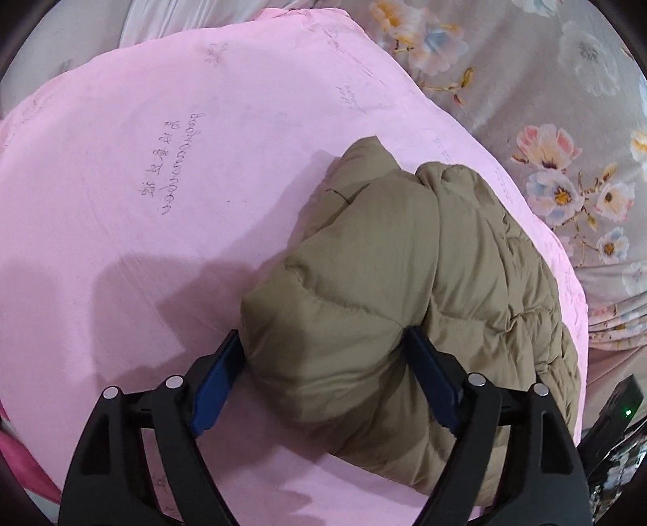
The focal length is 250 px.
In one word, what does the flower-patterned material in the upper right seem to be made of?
Fabric
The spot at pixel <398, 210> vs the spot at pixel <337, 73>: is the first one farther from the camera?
No
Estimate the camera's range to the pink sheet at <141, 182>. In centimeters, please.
12.4 cm
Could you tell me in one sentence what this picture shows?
A bundled-up olive-brown puffy item, possibly a jacket, rests on a pink cloth-like surface beside floral fabric, with black gripper fingers reaching in from the bottom.
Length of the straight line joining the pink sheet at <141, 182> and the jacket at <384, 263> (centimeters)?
15.5 cm
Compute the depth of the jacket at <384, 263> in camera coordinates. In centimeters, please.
10.3 cm
